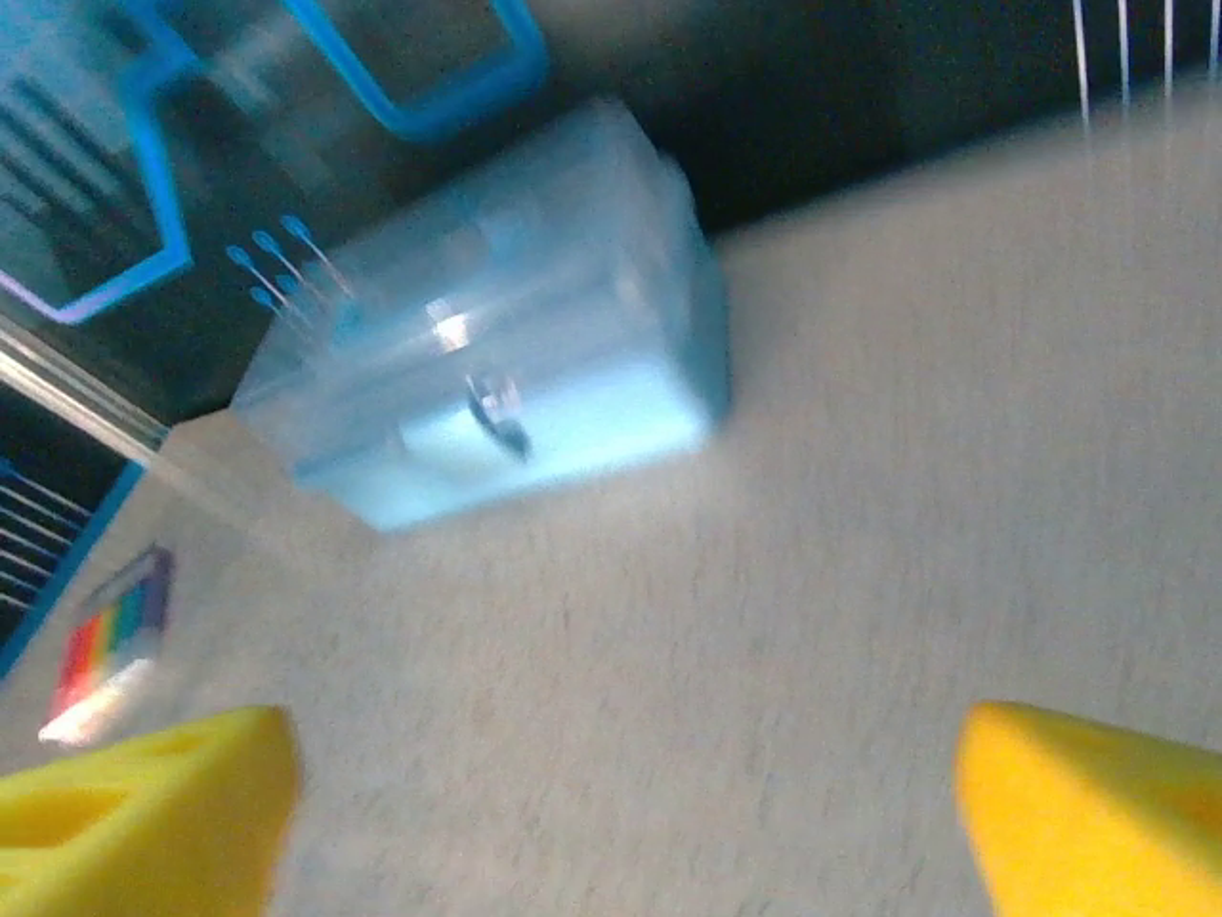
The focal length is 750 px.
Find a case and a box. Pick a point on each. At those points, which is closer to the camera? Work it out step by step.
Case: pixel (105, 648), depth ≈ 56.5 cm
Box: pixel (506, 404), depth ≈ 37.0 cm
Comparison: 37.0 < 56.5
Closer: box
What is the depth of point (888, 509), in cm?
32.2
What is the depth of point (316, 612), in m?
0.48
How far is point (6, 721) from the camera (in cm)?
60.7
